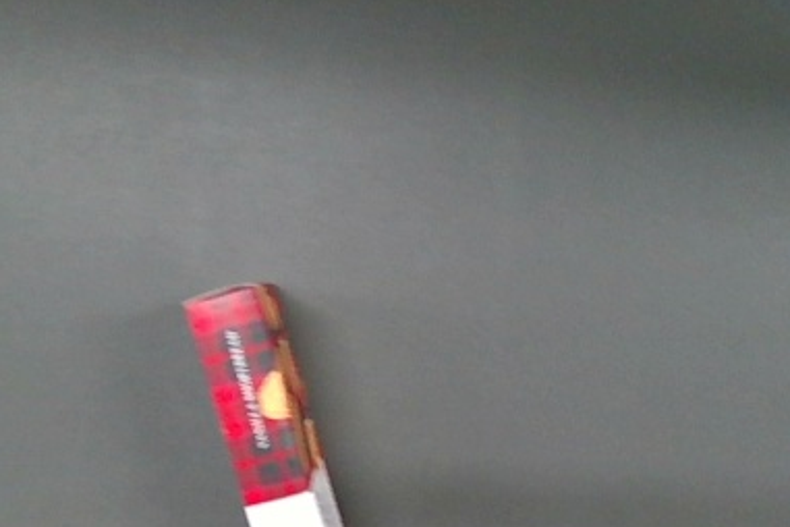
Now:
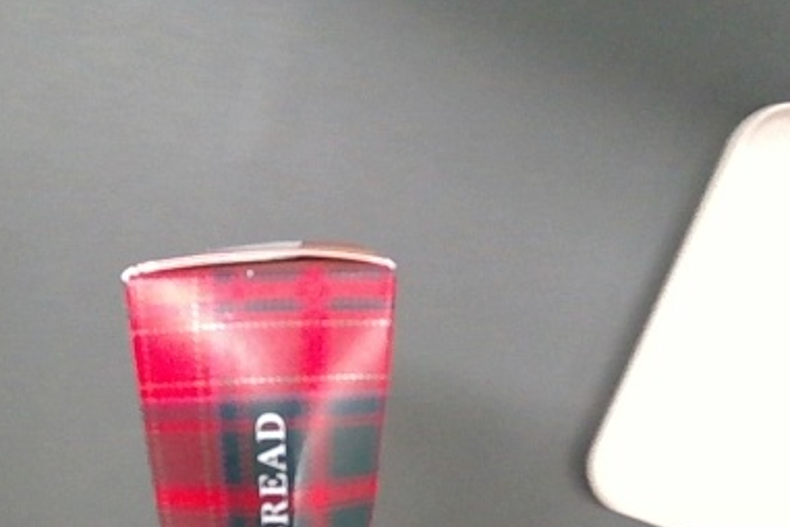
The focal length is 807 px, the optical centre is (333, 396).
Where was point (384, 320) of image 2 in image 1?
moved
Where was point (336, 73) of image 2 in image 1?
[572, 161]
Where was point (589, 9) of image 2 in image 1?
[777, 44]
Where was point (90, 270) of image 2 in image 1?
[400, 382]
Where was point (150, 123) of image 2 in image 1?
[425, 246]
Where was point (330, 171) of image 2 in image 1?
[586, 243]
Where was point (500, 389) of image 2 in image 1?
[783, 390]
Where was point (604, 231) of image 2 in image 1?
out of view
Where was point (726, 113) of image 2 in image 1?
out of view
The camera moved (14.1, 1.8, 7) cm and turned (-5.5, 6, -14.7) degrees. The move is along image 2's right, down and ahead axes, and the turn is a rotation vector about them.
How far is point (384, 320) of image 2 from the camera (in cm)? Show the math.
In image 1: it moved, so can't triangulate
Depth ≈ 12.9 cm
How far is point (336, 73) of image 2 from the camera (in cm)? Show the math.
In image 1: (572, 161)
Lens distortion: small
Corrected for the turn = (572, 161) rotated by (5.5, -6, 14.7) degrees = (550, 142)
Shift in x = 550 − 336 = 214 px
Pixels from centre = 550 − 333 = 217 px
Depth = (focal length × move right − pixels from centre × move ahead) ÷ shift = (807 × 14.1 − 217 × 7) ÷ 214 = (11378.7 − 1519) ÷ 214 = 9859.7 ÷ 214 = 46.1 cm
